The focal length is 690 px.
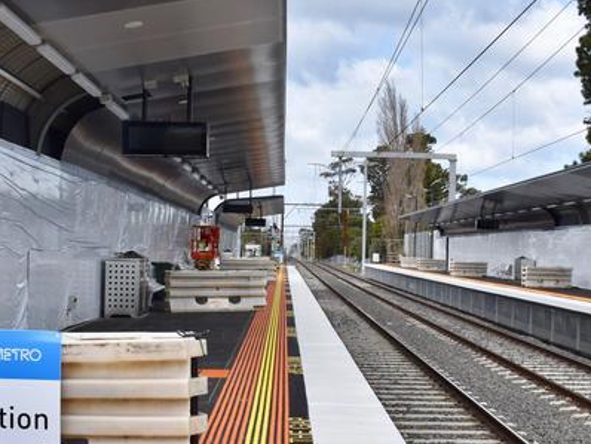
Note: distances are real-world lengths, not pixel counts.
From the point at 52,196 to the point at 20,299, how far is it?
88.3 inches

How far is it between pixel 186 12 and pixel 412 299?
69.9 ft

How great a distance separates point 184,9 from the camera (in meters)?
9.72

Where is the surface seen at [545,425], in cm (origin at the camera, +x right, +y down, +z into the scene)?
(276, 225, 778)

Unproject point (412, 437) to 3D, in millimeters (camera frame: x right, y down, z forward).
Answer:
(1166, 2168, 6971)

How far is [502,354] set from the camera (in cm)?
1366

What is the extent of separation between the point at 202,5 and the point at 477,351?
328 inches

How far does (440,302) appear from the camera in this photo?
1066 inches

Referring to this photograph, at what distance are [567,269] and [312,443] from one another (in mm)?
18371

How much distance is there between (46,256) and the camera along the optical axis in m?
11.5

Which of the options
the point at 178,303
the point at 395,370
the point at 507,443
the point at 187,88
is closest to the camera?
the point at 507,443

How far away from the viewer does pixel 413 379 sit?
10306mm

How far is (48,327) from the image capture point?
1153 cm

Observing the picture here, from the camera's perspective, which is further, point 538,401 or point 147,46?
point 147,46

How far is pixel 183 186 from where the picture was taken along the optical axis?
3121 cm

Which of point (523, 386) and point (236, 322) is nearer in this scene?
point (523, 386)

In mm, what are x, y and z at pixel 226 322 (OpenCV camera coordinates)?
(-1555, 2267, 15308)

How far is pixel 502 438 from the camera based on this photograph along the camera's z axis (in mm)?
6936

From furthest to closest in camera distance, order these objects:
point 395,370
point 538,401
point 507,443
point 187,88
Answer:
point 187,88
point 395,370
point 538,401
point 507,443

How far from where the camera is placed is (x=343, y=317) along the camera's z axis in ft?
65.9

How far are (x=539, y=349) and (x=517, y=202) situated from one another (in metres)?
10.6

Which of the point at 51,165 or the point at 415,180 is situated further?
the point at 415,180

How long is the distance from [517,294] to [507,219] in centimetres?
1256
